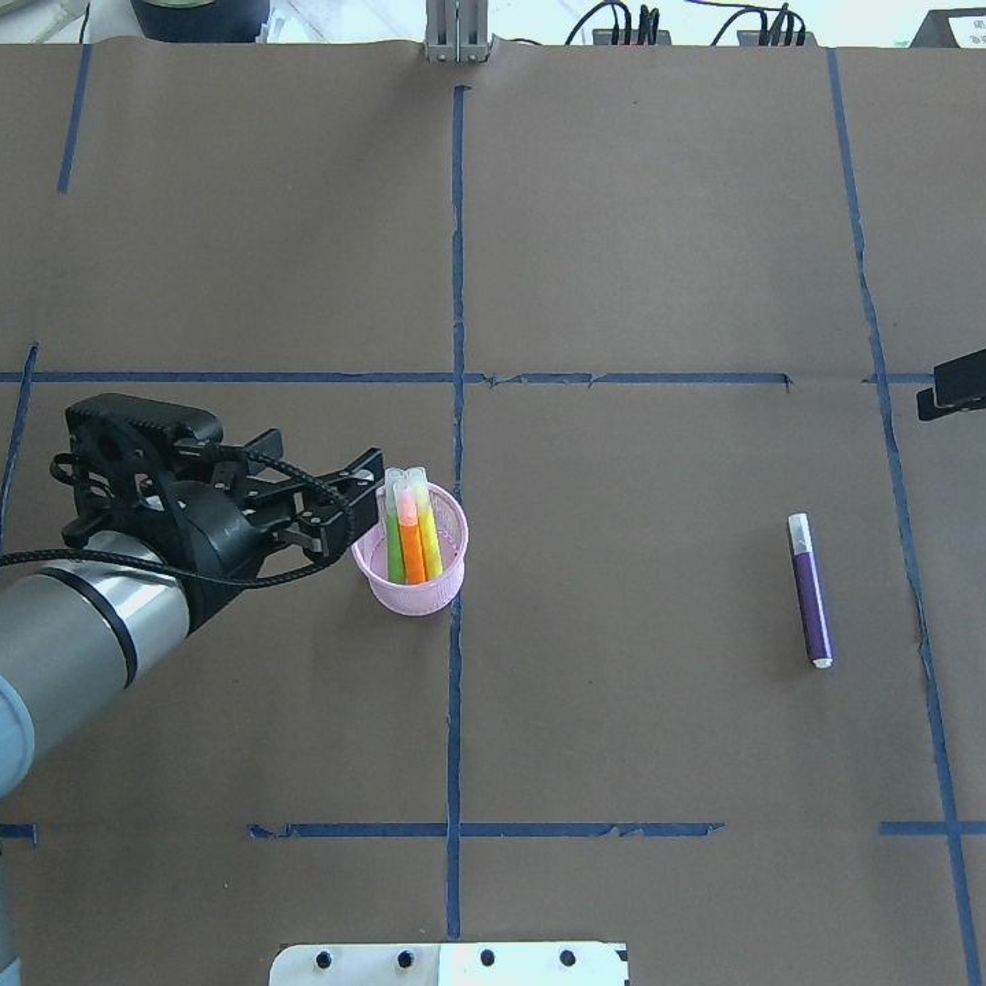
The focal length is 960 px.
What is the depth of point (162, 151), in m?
0.985
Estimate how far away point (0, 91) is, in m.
1.019
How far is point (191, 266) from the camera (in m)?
0.938
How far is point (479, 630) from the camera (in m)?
0.814
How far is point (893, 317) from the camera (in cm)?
92.8
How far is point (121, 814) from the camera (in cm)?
75.9
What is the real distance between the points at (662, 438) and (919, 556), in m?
0.246
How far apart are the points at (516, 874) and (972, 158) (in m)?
0.839
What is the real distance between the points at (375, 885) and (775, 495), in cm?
47.4
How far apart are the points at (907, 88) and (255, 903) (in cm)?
102.0
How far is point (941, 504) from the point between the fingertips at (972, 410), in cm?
17.7
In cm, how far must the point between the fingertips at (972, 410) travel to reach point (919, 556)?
18.1
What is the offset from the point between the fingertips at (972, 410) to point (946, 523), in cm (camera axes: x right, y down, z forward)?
5.4, 8.8, 14.9
